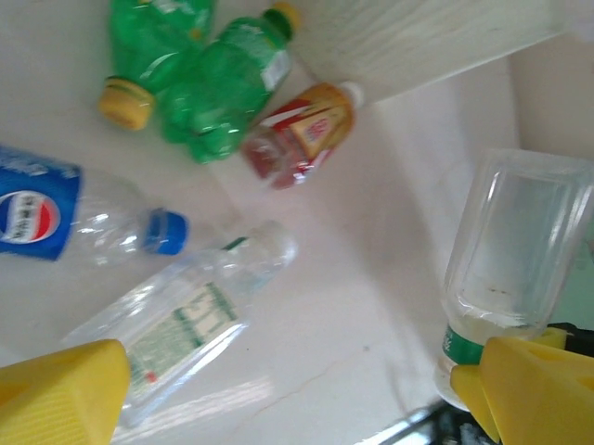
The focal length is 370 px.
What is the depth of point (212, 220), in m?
0.293
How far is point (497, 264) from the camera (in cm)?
21.8
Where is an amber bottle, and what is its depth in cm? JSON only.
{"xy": [302, 134], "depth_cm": 28.5}
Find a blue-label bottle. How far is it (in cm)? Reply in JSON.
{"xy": [56, 218], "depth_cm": 18.3}
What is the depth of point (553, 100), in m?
0.685
